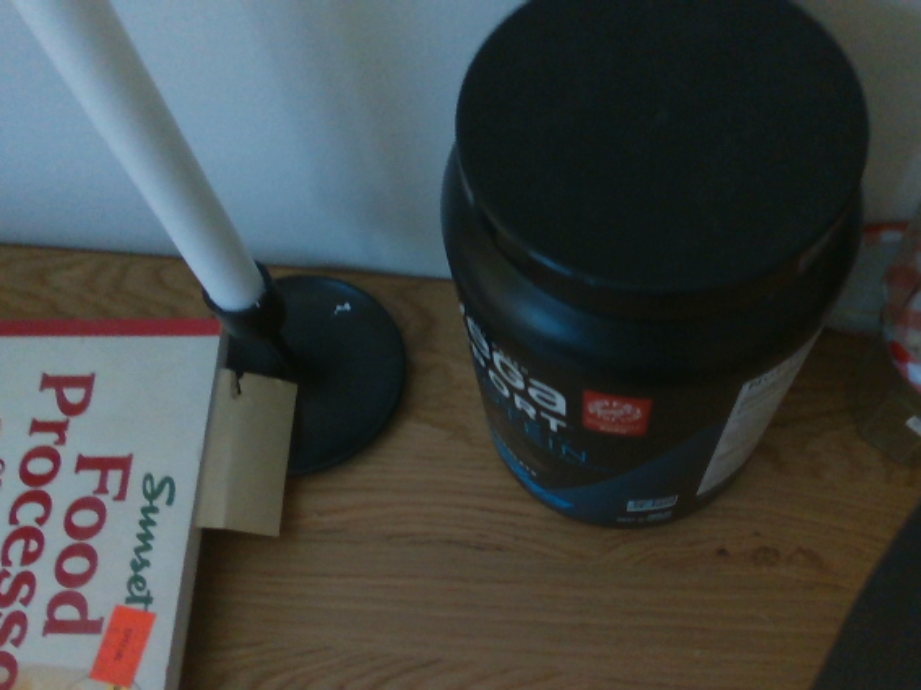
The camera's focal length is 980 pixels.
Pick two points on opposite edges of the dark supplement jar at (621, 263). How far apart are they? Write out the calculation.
True span ≈ 10.9 cm
Endpoints: (450, 263), (850, 263)
Span in pixels = 850 − 450 = 400 px
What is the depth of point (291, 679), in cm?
43.4
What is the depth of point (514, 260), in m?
0.25
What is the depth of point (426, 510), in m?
0.46
